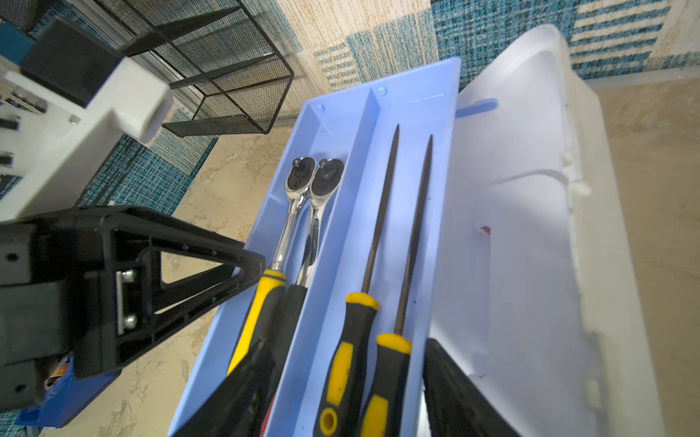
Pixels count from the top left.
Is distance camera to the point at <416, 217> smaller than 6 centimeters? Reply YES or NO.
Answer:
NO
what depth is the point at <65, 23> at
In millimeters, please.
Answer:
110 millimeters
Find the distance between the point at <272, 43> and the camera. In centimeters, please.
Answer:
38.9 centimeters
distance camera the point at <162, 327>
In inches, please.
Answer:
4.9 inches
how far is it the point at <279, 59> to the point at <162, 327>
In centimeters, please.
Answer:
41.2 centimeters
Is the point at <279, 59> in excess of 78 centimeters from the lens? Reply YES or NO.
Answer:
NO
